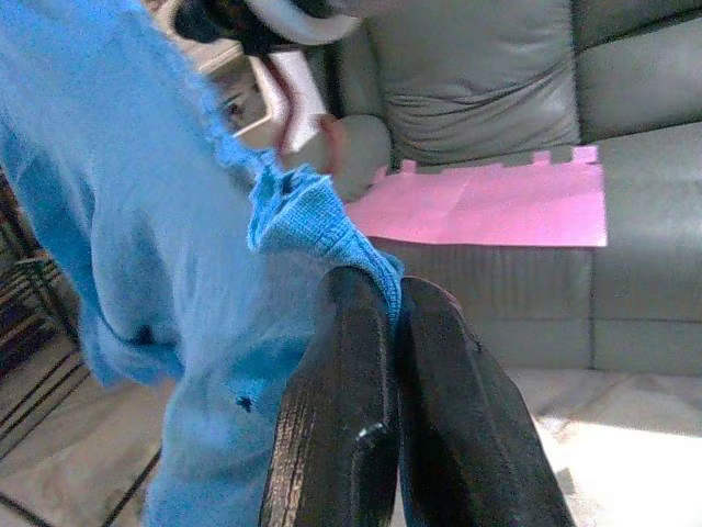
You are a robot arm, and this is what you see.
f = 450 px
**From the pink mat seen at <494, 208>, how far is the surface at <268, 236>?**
82.6 centimetres.

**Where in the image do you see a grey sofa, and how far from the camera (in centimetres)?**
<516, 100>, 108.4 centimetres

